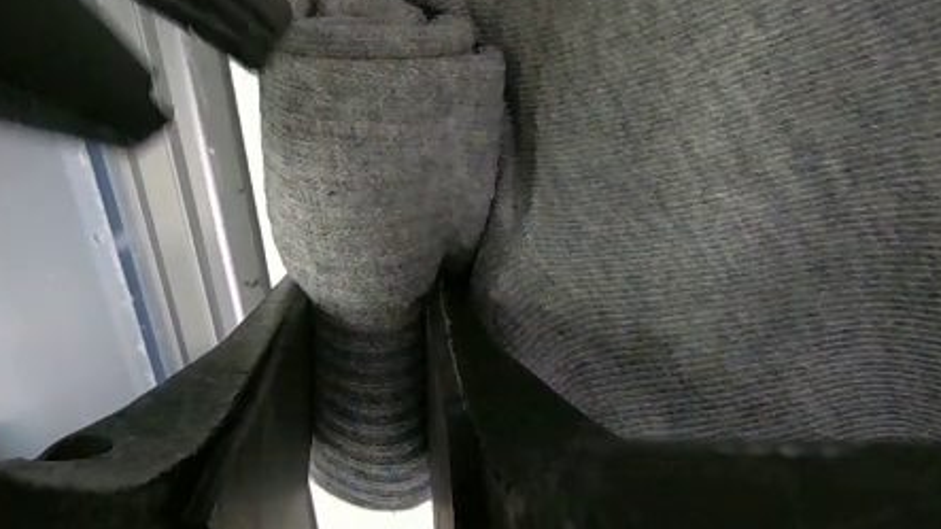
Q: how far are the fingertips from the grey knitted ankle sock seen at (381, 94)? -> 0.050 m
